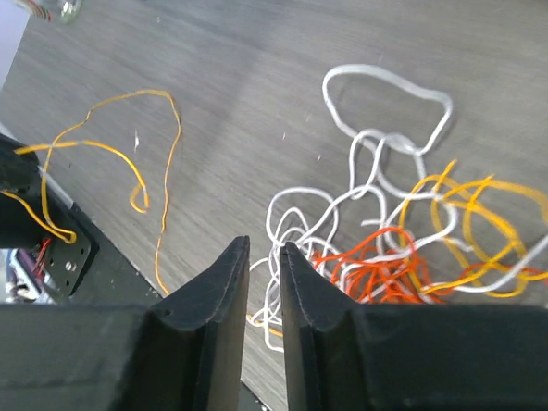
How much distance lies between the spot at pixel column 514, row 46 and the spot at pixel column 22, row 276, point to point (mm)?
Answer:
527 mm.
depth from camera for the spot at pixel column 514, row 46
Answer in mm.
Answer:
204 mm.
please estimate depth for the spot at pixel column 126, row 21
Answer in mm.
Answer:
388 mm.
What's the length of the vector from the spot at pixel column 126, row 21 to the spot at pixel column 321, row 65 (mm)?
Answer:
250 mm.
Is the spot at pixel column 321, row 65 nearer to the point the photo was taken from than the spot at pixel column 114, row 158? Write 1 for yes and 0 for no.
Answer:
1
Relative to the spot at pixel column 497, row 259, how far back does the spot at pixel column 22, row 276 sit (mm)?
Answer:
234 mm.
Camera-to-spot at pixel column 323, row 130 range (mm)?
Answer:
258 mm.
